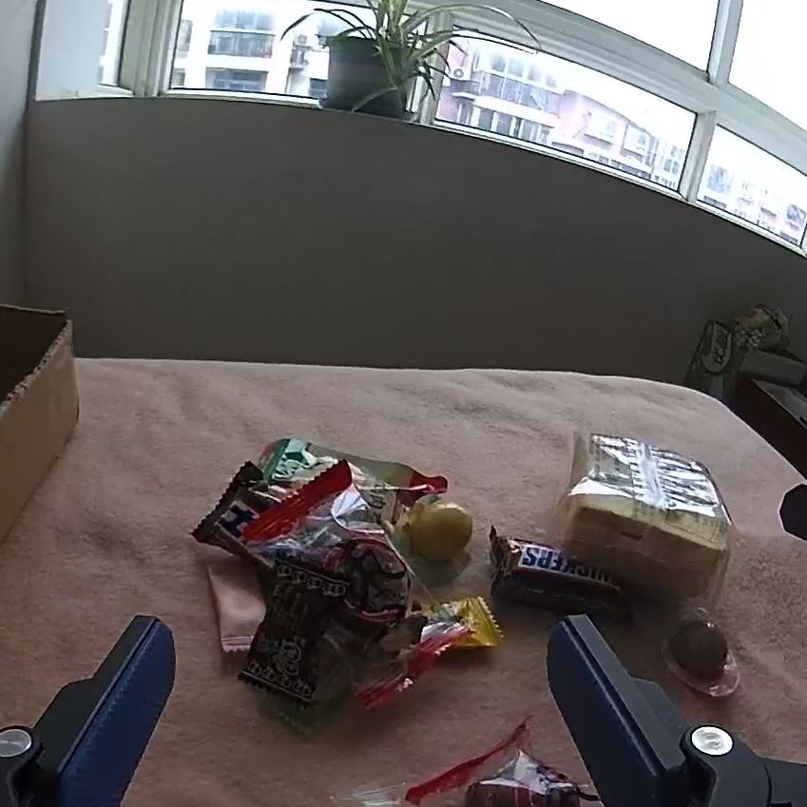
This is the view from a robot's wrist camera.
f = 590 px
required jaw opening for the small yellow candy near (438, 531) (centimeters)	3.0
